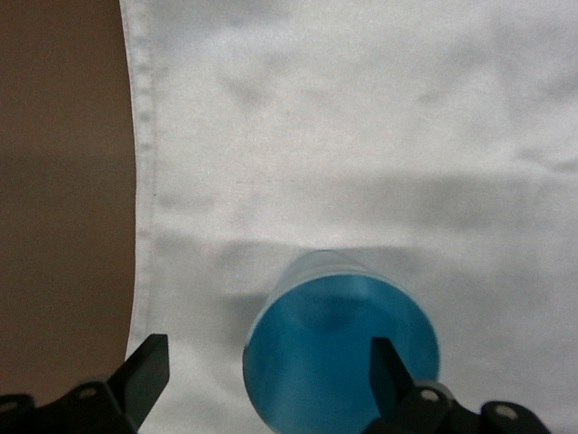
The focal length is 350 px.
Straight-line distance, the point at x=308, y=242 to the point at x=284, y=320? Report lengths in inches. 1.9in.
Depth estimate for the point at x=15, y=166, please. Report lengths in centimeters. 21.2cm.
